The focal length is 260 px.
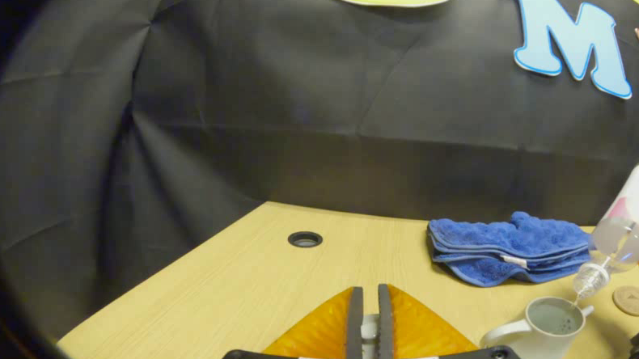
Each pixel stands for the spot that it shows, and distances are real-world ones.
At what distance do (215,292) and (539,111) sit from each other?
0.644 m

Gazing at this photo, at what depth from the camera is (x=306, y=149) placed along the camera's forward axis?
524mm

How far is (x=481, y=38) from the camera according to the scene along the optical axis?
36.9 centimetres

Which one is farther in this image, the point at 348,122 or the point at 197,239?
the point at 197,239

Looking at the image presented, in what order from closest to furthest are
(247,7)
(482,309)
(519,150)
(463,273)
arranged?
1. (482,309)
2. (463,273)
3. (519,150)
4. (247,7)

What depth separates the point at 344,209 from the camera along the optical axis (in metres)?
0.561

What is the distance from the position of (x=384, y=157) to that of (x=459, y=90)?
0.689ft

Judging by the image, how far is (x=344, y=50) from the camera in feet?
1.448

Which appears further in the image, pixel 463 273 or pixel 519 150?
pixel 519 150

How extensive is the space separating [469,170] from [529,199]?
16.8cm

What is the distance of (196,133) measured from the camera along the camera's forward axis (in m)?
0.558

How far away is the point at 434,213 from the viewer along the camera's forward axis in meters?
0.497

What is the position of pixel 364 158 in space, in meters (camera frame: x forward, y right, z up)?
(0.498, 0.087, 0.046)

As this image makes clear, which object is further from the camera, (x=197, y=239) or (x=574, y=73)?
(x=197, y=239)

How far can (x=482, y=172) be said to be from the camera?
43.4 cm

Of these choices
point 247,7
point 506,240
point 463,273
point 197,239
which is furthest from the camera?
point 197,239

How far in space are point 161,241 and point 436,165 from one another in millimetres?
727

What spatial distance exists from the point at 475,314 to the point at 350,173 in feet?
1.223

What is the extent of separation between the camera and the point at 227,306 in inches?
9.49

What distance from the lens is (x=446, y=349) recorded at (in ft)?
0.220

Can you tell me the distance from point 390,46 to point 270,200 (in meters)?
0.466

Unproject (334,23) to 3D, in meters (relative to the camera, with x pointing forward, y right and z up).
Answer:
(0.425, 0.014, 0.347)

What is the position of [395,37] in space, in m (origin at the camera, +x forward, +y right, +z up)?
(0.418, 0.134, 0.315)
